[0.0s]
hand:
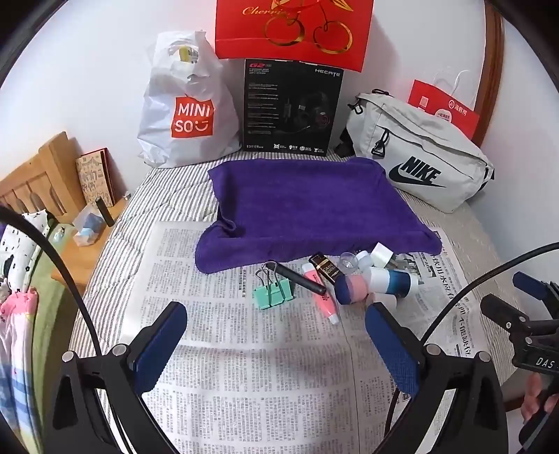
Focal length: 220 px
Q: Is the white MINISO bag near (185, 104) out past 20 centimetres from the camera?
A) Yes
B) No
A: A
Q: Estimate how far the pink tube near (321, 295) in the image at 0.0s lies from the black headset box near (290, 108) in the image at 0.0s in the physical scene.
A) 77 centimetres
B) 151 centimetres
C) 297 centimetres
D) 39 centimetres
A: D
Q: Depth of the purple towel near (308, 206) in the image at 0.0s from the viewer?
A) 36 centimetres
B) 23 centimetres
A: A
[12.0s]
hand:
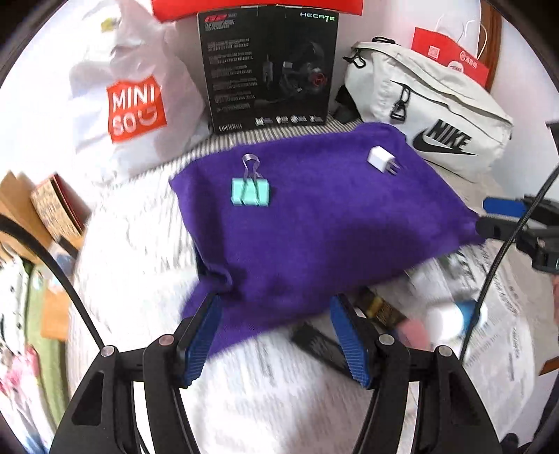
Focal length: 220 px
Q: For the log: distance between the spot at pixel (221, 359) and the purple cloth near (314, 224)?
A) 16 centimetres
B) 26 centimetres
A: A
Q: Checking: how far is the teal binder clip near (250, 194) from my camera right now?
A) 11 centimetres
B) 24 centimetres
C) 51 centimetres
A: B
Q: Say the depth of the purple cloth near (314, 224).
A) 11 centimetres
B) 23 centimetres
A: B
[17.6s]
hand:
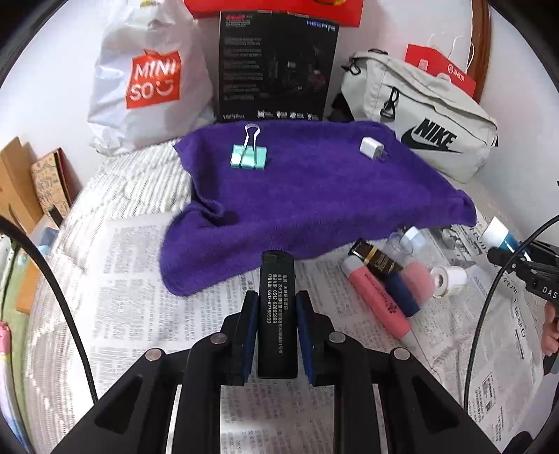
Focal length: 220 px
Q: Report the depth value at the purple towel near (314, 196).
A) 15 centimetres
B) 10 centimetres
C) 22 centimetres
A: C
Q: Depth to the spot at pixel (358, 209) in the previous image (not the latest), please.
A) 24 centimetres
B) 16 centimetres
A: A
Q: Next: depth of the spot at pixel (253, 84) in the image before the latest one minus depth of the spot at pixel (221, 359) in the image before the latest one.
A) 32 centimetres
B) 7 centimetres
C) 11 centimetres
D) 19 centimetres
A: C
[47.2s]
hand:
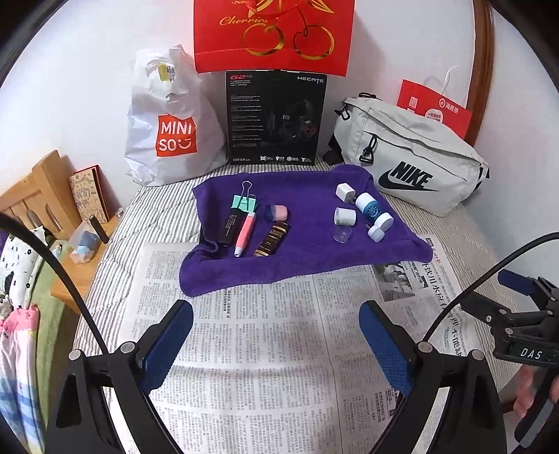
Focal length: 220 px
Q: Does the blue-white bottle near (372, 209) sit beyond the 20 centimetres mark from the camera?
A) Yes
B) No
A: A
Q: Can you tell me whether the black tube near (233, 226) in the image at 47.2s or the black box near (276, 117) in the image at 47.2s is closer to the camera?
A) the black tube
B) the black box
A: A
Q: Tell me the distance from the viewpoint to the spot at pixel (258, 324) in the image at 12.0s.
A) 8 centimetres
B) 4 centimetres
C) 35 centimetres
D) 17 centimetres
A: D
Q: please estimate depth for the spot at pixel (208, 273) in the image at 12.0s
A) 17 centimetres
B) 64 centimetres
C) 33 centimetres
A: A
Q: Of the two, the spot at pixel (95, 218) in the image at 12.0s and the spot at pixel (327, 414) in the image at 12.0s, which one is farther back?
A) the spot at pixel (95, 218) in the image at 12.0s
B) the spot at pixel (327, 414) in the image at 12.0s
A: A
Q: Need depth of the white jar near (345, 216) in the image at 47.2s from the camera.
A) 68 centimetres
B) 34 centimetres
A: B
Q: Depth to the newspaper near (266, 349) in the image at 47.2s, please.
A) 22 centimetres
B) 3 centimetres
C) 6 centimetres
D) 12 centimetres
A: A
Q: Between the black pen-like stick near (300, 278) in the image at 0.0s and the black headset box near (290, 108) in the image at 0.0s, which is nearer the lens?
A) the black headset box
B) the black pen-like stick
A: B
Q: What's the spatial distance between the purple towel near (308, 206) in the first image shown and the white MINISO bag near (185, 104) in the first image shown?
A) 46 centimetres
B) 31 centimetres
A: B
